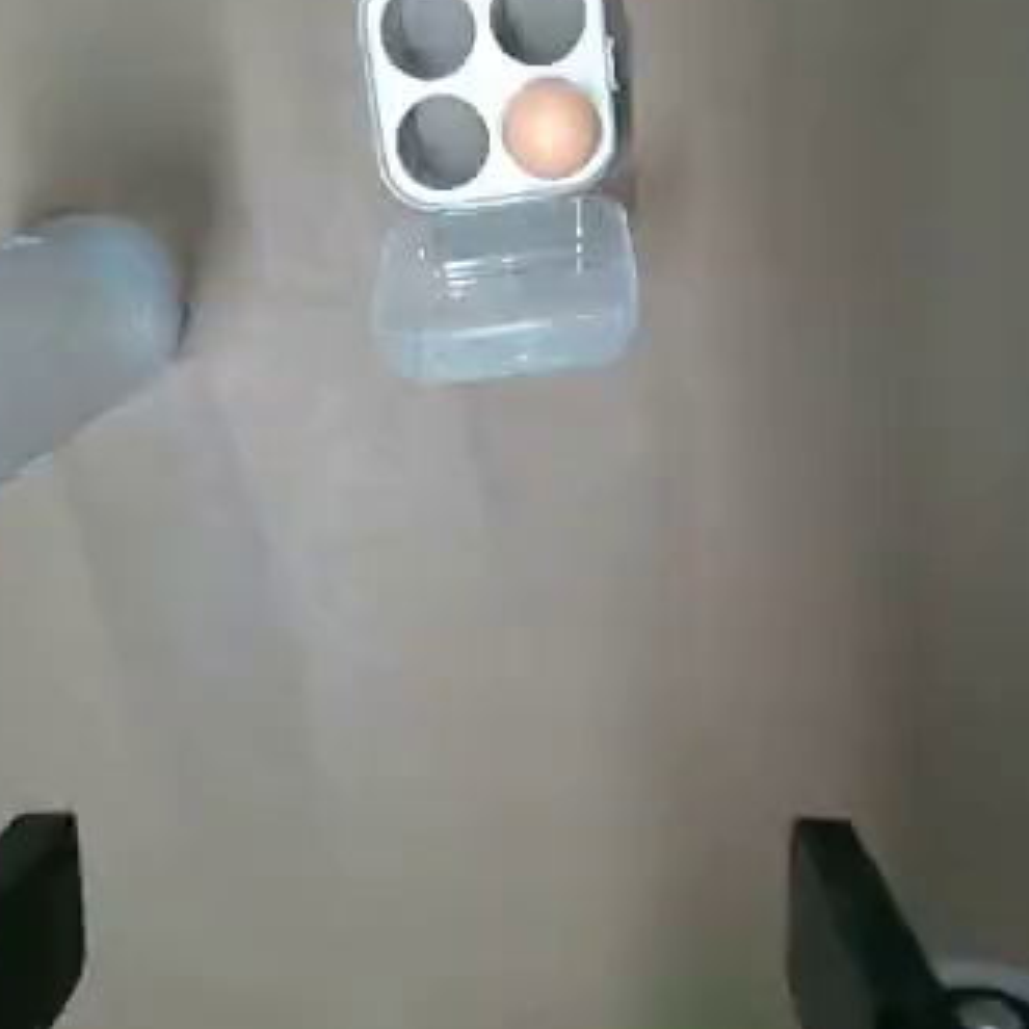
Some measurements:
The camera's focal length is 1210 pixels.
What width must the gripper clear to close on the brown egg?

I'd put it at 1.6 inches.

